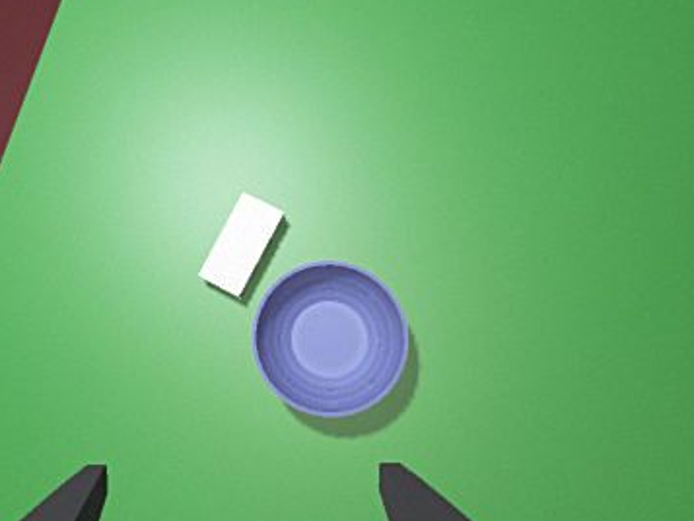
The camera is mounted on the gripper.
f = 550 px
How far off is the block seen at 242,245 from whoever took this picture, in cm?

around 42cm

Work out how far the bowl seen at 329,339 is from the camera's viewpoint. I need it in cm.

around 42cm

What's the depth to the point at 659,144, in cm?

around 46cm

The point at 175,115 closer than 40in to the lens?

yes

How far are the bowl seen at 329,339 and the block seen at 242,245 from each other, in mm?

around 98mm

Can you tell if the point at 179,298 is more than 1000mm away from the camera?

no

